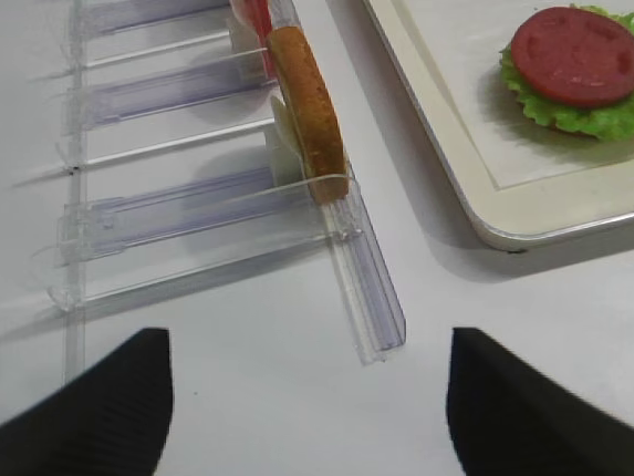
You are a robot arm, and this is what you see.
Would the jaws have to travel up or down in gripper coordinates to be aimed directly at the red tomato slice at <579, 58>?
up

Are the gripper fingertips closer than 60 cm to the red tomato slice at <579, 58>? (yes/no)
yes

